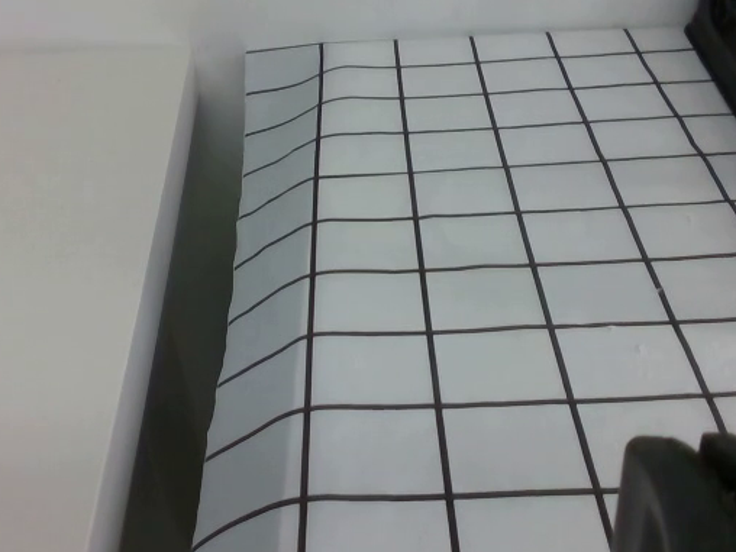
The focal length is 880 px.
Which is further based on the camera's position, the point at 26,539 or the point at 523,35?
the point at 523,35

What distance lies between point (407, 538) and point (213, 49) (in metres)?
0.360

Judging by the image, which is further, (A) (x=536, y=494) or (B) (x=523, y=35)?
(B) (x=523, y=35)

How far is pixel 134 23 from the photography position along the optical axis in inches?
21.55

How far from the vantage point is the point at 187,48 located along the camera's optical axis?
561mm

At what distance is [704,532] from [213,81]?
1.741ft

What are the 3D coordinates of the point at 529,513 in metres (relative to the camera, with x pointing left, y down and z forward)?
(-0.060, 0.088, 0.330)

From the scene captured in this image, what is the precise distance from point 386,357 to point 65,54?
0.309 m

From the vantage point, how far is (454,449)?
351mm

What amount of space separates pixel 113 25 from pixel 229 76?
7.8 centimetres

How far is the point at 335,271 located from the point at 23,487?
178mm

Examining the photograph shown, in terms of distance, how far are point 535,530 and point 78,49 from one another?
0.405 metres

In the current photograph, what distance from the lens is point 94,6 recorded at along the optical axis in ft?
1.761

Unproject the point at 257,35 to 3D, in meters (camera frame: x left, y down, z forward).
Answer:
(0.071, -0.154, 0.566)

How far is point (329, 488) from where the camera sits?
33.8cm

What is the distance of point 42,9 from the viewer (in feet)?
1.752

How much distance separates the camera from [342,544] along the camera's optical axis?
1.056 feet

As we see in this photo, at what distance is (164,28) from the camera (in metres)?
0.552

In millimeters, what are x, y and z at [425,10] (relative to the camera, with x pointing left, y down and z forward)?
(-37, -173, 578)

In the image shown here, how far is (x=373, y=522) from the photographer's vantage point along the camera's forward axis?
328 millimetres
